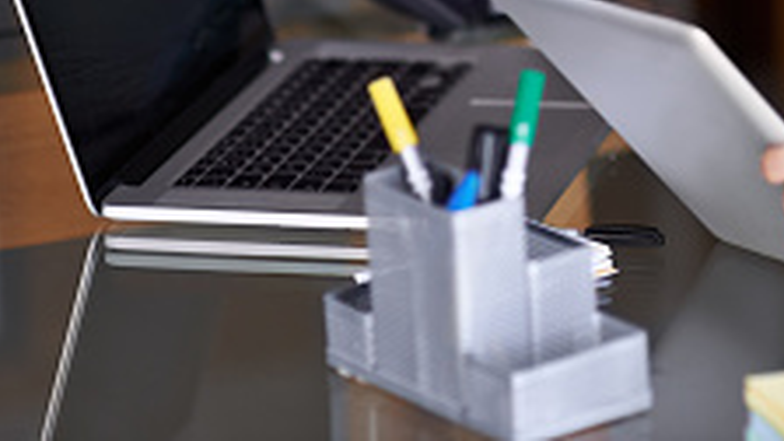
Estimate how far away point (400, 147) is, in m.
1.953
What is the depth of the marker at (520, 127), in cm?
195.6
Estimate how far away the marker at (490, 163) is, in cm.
193.4
